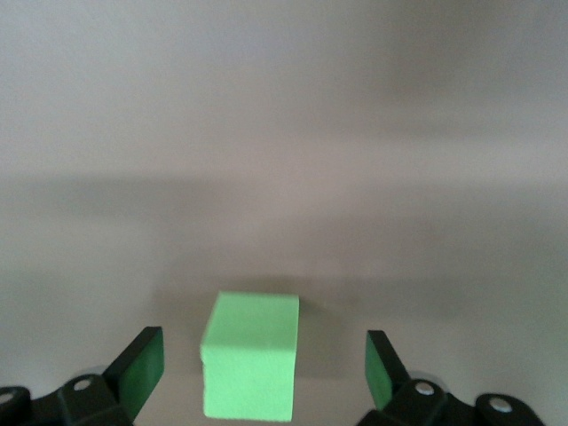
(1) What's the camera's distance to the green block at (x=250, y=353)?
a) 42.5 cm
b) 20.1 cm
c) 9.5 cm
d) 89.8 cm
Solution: b
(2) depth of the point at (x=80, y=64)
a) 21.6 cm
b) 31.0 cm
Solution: a
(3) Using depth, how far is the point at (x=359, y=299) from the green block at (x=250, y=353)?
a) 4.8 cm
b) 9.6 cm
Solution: b
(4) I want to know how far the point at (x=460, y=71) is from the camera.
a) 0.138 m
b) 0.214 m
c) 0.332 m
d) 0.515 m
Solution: b
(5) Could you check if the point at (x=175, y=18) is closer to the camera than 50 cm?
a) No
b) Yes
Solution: b
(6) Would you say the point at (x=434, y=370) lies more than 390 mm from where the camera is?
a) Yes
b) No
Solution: b
